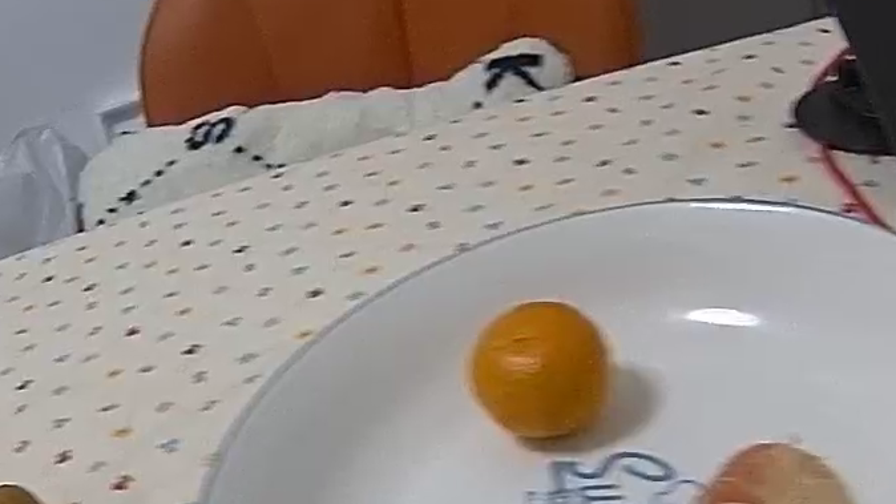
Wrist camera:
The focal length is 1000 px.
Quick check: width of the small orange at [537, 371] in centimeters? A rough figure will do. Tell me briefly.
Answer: In reality, the small orange at [537, 371] is 4 cm wide.
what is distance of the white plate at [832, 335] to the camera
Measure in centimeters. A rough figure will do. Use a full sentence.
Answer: From the look of it, the white plate at [832, 335] is 26 cm from the camera.
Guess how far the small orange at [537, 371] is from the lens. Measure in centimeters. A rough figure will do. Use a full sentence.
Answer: The distance from the camera to the small orange at [537, 371] comes out to 26 cm.
